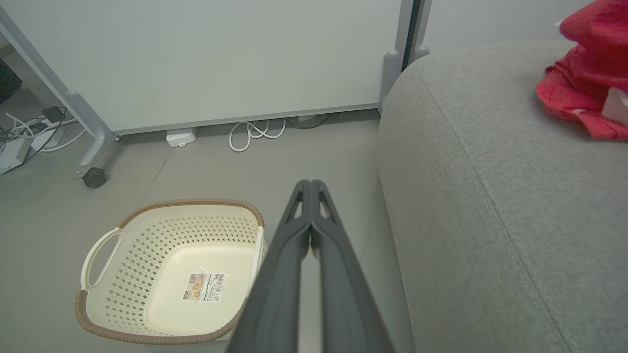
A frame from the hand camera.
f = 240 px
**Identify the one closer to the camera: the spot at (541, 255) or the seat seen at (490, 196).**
The spot at (541, 255).

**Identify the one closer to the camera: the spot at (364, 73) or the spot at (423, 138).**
The spot at (423, 138).

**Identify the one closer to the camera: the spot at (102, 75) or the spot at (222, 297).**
The spot at (222, 297).

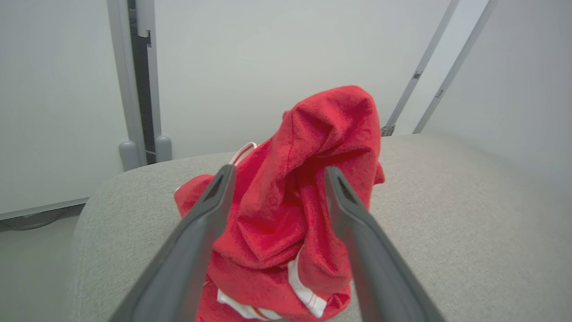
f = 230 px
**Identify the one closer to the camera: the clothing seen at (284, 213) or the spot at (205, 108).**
The clothing seen at (284, 213).

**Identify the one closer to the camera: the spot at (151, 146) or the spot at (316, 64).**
The spot at (151, 146).

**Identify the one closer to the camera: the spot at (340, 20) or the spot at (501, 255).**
The spot at (501, 255).

